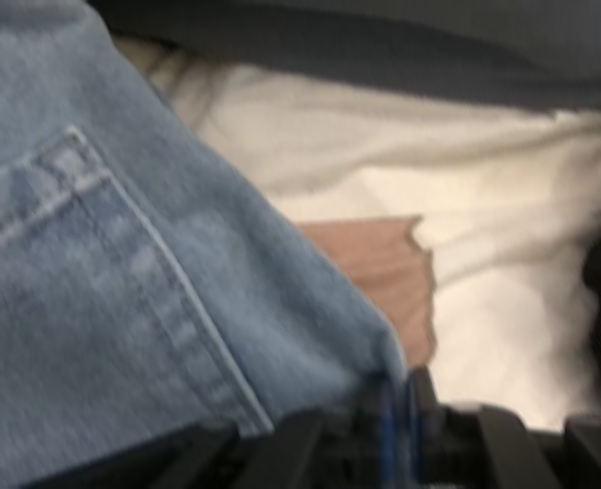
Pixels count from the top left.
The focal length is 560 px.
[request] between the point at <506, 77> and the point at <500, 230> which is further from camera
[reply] The point at <500, 230> is farther.
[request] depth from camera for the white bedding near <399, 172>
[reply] Maybe 19.4 cm.
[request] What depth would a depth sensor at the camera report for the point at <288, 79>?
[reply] Close to 18.8 cm.
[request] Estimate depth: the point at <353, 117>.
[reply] It's roughly 19.1 cm from the lens.
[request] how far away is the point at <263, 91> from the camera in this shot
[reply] 18.7 cm from the camera.
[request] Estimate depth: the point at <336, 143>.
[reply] Around 19.1 cm.
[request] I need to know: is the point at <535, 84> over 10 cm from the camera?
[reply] yes
